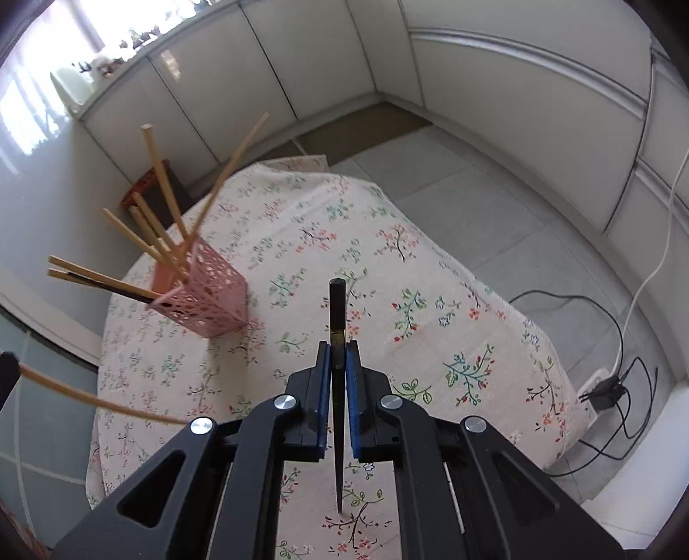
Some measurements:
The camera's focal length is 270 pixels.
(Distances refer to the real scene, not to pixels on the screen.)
Distance (pixel (540, 317), pixel (310, 501)): 50.5 centimetres
less depth (pixel (373, 109) vs pixel (397, 356)): pixel (397, 356)
pixel (540, 317) z distance from camera: 42.8 centimetres
more distant: pixel (497, 424) or pixel (267, 236): pixel (267, 236)
